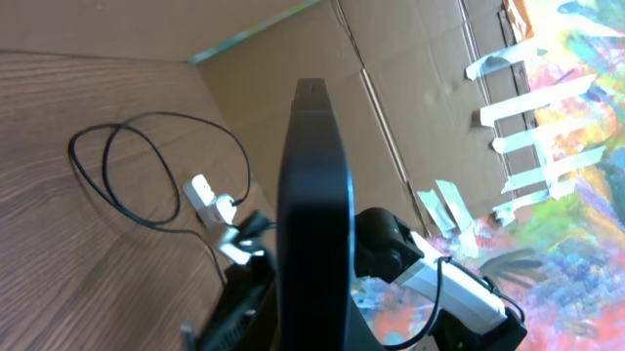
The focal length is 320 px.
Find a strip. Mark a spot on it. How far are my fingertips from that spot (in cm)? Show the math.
Where the fingertips would meet: at (310, 288), depth ≈ 9.5 cm
Strip: at (534, 100), depth ≈ 93.3 cm
Ahead = object depth - fingertip depth = 93.3 - 9.5 = 83.8 cm
Right of the fingertips ≈ 65.9 cm
Down from the fingertips ≈ -25.7 cm
Straight-line distance = √(ahead² + right² + down²) = √(83.8² + 65.9² + (-25.7)²) = 109.7 cm
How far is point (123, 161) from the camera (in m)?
0.482
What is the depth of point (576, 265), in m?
1.123
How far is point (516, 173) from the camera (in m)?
1.008
